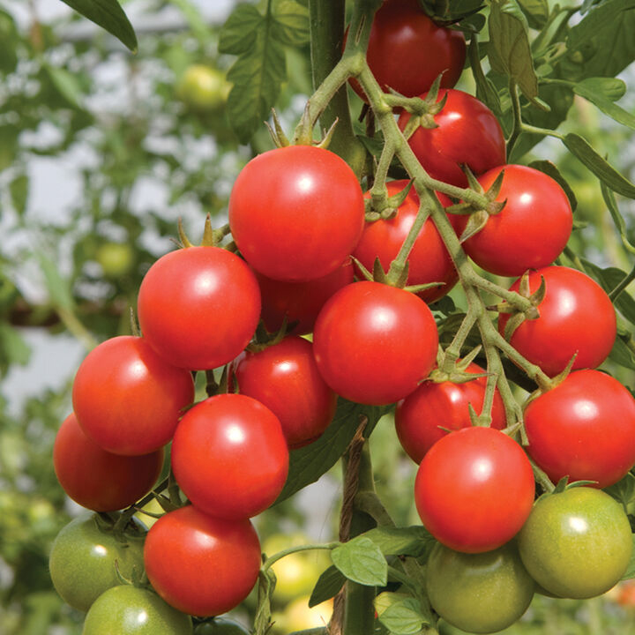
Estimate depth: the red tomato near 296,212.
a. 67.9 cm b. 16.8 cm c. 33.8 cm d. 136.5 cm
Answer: c
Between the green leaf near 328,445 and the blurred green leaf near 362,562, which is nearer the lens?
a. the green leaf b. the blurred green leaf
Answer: b
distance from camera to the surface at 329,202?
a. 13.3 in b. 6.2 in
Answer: a
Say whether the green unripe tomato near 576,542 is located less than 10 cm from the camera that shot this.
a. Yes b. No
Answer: b
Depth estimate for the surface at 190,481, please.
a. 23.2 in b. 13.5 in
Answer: b
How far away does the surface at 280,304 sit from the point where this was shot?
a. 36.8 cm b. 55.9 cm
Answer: a
